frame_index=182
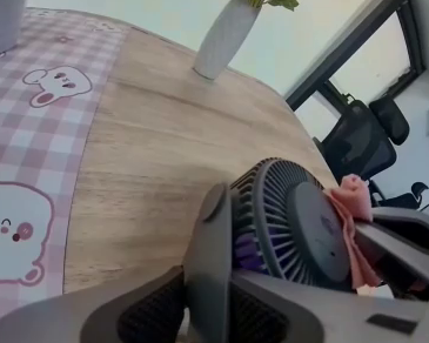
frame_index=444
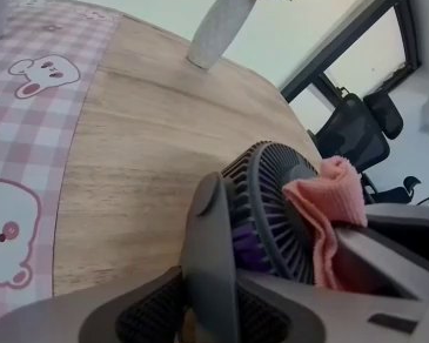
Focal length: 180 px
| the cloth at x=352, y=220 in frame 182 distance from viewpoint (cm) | 13 |
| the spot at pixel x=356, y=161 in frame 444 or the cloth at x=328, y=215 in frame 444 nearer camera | cloth at x=328, y=215 in frame 444 |
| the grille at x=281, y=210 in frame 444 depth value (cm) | 10 |
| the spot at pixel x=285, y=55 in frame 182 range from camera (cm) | 92 |
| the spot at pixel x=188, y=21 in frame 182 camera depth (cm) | 70 |
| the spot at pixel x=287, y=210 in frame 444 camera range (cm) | 11 |
